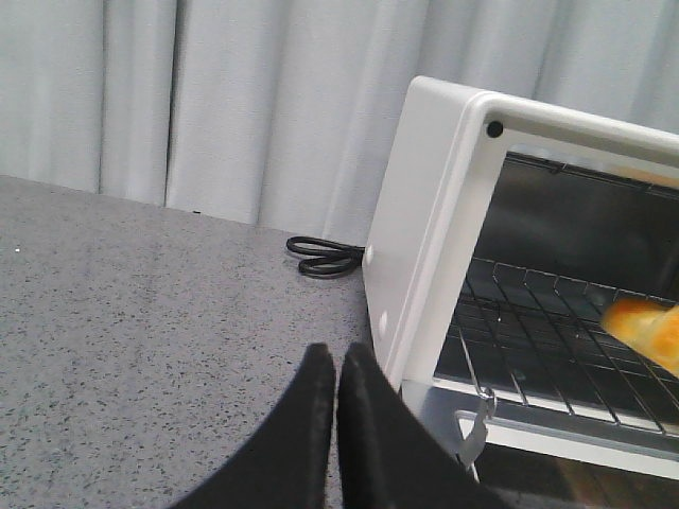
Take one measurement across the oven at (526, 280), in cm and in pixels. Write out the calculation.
Real size ≈ 17.4 cm
Opposite edges: (515, 446), (538, 103)
Size in the image = √((538 − 515)² + (446 − 103)²) = 344 px
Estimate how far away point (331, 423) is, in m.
0.082
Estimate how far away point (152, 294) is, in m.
0.414
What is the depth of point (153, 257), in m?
0.477
